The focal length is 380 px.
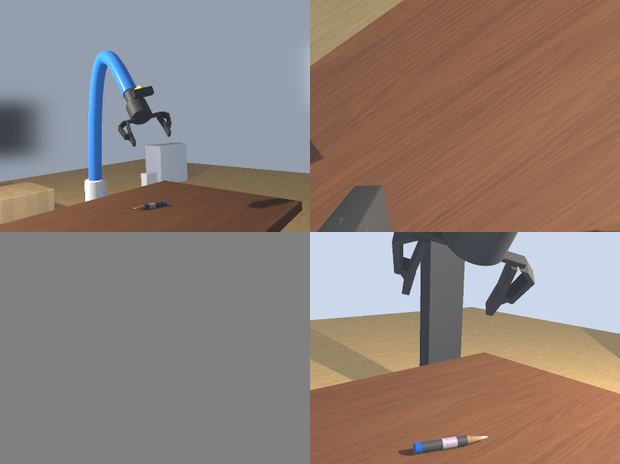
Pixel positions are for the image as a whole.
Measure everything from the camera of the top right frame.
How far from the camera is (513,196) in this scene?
33.2cm

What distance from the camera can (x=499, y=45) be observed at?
0.39m

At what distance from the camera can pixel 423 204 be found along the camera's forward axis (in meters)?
0.36

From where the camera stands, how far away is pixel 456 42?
0.40 meters

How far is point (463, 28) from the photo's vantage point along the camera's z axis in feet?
1.33

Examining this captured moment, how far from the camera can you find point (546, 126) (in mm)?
342

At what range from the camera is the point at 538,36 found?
1.225 ft

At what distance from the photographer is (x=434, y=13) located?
0.42 m

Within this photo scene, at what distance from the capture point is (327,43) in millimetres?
1340
